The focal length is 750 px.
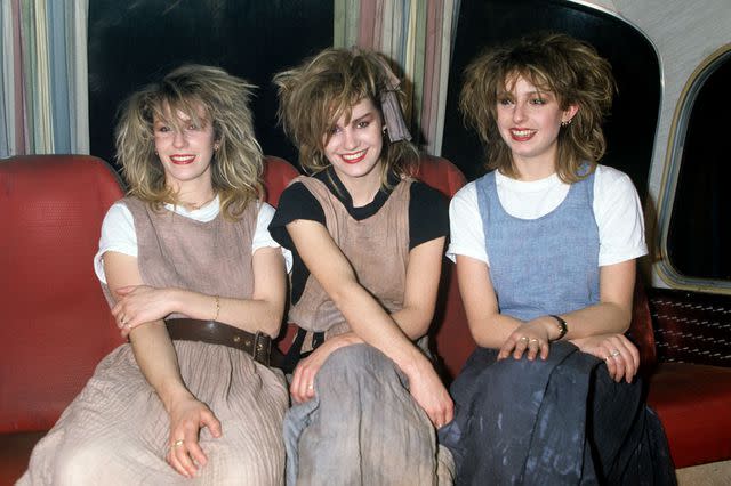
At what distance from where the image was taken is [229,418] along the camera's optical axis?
74.9 inches

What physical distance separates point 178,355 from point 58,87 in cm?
111

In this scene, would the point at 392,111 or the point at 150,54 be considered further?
the point at 150,54

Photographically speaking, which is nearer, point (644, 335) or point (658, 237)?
point (644, 335)

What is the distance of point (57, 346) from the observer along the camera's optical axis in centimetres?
236

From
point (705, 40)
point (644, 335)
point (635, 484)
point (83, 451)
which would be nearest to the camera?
point (83, 451)

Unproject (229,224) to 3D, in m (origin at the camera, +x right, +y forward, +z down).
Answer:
(-0.42, 2.33, -0.06)

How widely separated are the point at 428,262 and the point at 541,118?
21.6 inches

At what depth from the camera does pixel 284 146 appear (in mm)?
3168

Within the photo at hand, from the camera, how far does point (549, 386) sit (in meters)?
1.87

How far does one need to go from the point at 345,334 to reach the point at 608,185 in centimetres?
91

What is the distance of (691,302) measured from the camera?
2.82 meters

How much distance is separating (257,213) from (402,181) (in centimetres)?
47

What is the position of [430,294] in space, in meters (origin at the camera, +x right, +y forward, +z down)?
(0.19, 2.23, 0.15)

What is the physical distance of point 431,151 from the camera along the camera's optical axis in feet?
10.5

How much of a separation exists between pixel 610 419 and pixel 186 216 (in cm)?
136

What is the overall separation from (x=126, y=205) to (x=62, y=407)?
2.21 feet

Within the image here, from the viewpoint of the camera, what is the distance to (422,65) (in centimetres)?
312

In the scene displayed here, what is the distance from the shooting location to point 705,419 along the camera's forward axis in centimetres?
235

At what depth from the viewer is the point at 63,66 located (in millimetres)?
2594

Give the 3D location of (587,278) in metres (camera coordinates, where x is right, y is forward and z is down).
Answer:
(0.67, 2.26, 0.11)

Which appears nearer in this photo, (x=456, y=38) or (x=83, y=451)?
(x=83, y=451)

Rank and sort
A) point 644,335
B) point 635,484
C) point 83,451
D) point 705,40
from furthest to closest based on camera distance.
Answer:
point 705,40, point 644,335, point 635,484, point 83,451
